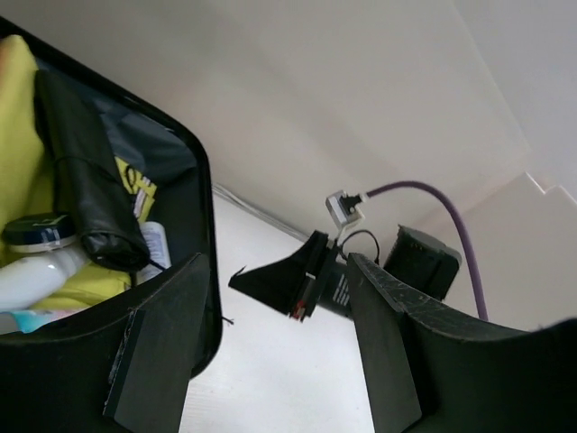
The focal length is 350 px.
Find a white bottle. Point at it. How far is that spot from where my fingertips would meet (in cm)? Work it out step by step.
Where the fingertips would meet: at (277, 260), depth ≈ 14.9 cm
White bottle: at (31, 279), depth ≈ 32.2 cm
Forward = object depth - fingertip depth = 32.2 - 14.9 = 17.3 cm
Right of the fingertips ≈ -23.4 cm
Down from the fingertips ≈ 3.7 cm
Distance = √(forward² + right² + down²) = √(17.3² + (-23.4)² + 3.7²) = 29.3 cm
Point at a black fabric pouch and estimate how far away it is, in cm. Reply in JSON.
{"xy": [91, 191], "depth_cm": 36.0}
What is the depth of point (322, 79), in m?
0.643
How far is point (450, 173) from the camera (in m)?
0.888
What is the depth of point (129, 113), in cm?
53.3
